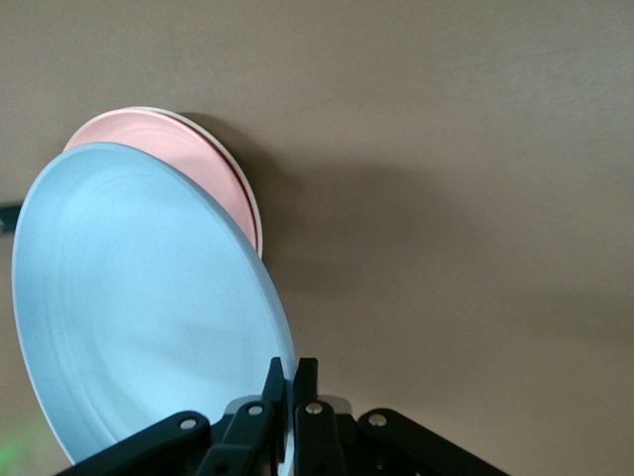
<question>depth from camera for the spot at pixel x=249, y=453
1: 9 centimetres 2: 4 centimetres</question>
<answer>1</answer>
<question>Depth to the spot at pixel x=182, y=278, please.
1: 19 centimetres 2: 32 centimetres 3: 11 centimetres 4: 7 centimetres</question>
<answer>1</answer>
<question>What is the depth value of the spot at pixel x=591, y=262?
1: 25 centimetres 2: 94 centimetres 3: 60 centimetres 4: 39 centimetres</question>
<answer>1</answer>
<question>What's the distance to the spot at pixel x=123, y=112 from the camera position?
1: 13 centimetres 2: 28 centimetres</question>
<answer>2</answer>
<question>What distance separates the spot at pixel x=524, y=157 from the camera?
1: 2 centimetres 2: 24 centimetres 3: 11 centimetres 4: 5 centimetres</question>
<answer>2</answer>
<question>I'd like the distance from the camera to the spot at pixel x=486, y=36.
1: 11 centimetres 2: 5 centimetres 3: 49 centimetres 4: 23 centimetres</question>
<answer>4</answer>
